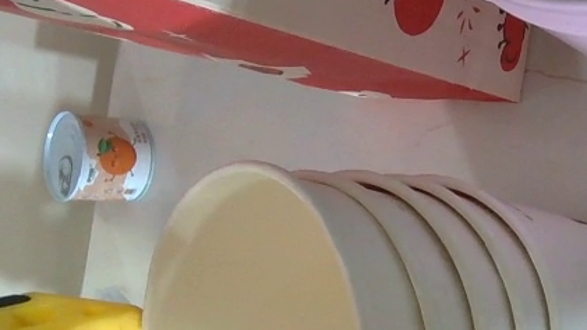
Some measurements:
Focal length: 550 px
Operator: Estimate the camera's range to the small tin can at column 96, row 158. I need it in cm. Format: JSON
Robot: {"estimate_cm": 43.6}
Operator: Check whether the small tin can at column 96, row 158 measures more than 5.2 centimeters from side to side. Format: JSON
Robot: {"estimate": true}
